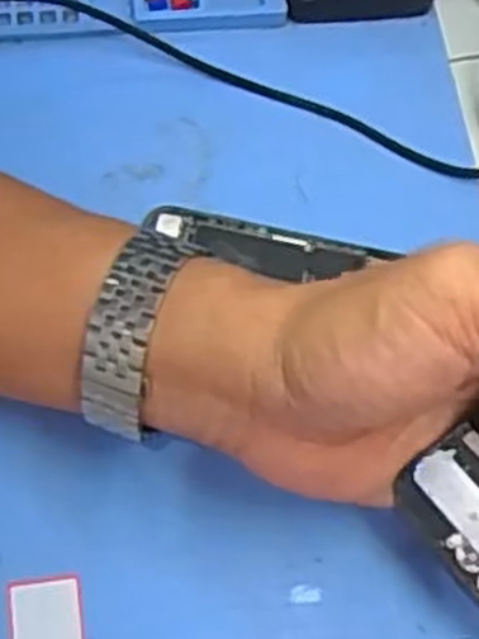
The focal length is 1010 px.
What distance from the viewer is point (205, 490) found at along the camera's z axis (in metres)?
0.376

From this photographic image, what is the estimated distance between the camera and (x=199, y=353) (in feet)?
0.989

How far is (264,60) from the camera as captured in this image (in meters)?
0.443

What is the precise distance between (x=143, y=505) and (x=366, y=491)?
0.292 feet

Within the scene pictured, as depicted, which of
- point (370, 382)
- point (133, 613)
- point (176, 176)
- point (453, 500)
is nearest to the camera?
point (370, 382)

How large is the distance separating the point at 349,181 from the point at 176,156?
73mm

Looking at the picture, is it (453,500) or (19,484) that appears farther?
(19,484)

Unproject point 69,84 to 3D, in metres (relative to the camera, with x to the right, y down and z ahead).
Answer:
(-0.075, -0.103, 0.430)

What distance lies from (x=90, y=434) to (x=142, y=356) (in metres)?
0.080

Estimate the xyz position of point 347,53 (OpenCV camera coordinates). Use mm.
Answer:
(49, -119, 448)

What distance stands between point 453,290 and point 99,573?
0.567ft

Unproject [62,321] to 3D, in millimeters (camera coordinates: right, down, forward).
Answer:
(-55, 1, 313)

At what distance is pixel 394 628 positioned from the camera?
0.365 meters

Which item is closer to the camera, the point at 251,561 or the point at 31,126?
the point at 251,561

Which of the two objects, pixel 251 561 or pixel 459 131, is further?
pixel 459 131

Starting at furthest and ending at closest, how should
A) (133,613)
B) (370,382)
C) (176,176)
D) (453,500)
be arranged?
(176,176)
(133,613)
(453,500)
(370,382)

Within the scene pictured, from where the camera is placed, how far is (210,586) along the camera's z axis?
36.5 cm

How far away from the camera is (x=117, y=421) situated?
1.072 feet

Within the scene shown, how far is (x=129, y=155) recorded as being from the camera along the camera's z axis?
0.422 meters

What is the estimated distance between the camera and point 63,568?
0.362 m

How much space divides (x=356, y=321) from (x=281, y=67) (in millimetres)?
202

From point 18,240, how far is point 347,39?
0.673ft

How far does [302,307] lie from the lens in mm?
284
